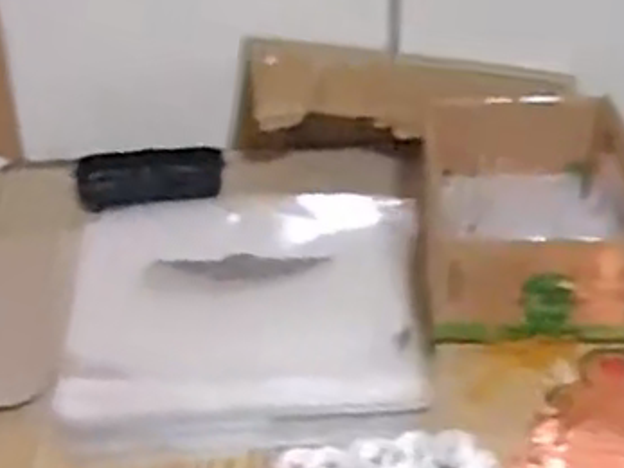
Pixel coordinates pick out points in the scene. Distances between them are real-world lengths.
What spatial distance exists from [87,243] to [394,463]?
11.43 inches

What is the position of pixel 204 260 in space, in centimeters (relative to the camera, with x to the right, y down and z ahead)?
(-7.2, 1.7, 73.5)

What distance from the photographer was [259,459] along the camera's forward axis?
0.59 m

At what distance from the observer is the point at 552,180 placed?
2.555ft

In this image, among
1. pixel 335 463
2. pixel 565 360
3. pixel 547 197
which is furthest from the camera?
pixel 547 197

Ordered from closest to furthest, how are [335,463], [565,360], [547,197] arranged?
1. [335,463]
2. [565,360]
3. [547,197]

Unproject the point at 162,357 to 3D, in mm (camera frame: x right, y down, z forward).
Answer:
(-88, 72, 644)

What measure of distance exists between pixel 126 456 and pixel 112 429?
2.1cm

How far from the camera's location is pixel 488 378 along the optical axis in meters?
0.64

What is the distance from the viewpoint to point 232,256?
742mm

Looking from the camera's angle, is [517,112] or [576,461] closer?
[576,461]

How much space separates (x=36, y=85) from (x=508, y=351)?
435mm

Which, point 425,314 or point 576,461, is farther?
point 425,314

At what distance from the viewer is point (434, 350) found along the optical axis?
65.6cm

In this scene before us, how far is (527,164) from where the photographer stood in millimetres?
784

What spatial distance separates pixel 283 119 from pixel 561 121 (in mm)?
190

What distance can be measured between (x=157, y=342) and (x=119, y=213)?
0.17 metres

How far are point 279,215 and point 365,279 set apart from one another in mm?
120

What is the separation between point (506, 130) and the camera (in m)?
0.79

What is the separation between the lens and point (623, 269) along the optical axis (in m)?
0.64

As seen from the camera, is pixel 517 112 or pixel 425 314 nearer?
pixel 425 314

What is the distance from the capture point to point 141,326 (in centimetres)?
66.2

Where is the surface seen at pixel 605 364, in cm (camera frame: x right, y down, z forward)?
(16.7, 7.5, 64.9)
